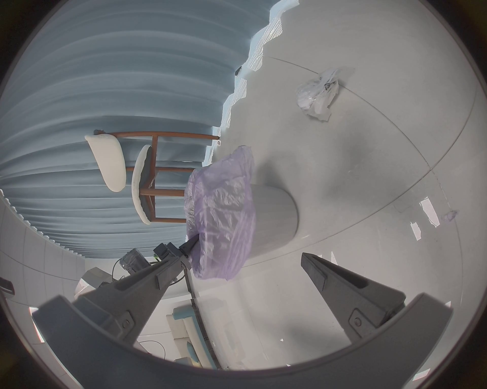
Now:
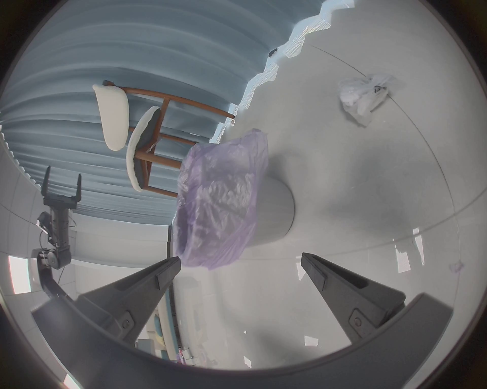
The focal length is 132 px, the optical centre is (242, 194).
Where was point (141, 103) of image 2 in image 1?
[132, 143]
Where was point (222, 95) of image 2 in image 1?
[203, 121]
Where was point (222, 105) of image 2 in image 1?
[206, 130]
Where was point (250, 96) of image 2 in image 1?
[228, 116]
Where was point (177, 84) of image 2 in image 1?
[160, 120]
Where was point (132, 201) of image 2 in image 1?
[141, 236]
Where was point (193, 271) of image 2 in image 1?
[216, 291]
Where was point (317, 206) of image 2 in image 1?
[304, 200]
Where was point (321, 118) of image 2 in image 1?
[290, 124]
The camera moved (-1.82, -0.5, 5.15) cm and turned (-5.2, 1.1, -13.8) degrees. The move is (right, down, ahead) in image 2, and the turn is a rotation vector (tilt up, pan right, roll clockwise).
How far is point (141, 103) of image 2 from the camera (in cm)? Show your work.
In image 1: (132, 143)
Lens distortion: too large to triangulate
Estimated depth ≈ 57.0 cm
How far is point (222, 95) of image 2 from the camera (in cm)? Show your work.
In image 1: (203, 121)
Lens distortion: too large to triangulate
Estimated depth ≈ 56.3 cm
